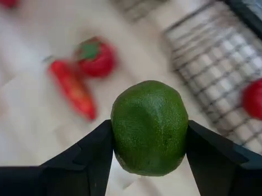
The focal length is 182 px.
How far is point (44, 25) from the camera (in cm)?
35.9
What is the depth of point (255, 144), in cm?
30.3
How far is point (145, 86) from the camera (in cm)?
9.4
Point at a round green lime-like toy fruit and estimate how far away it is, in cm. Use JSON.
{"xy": [149, 127], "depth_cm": 8.4}
